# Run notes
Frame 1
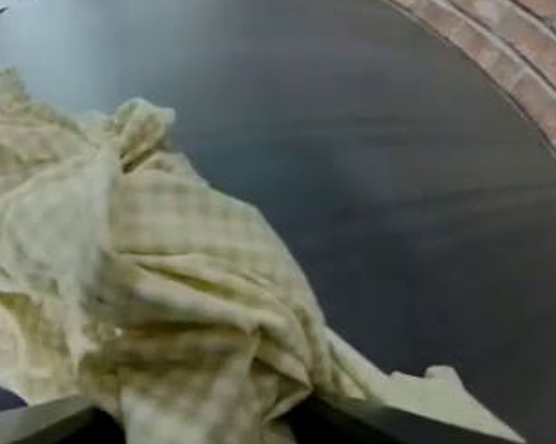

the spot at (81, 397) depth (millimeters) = 54
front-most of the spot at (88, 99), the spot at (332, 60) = spot at (88, 99)
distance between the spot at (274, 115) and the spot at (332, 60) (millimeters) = 130
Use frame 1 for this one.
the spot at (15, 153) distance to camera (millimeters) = 79
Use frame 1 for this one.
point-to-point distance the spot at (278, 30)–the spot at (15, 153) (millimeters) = 321
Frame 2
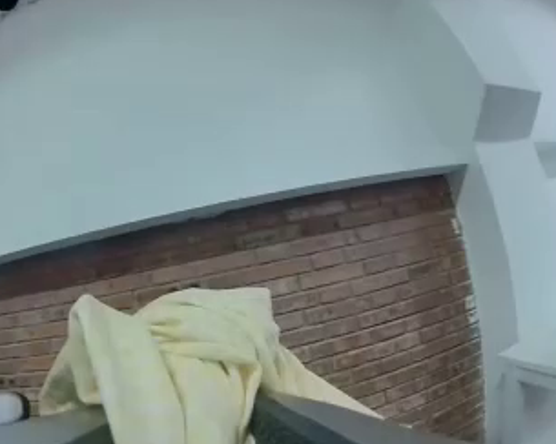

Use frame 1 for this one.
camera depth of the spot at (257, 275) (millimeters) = 80
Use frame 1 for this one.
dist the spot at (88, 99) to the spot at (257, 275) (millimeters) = 212
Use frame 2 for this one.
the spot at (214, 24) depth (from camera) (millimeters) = 931
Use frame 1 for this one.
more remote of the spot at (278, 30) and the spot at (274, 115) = spot at (278, 30)
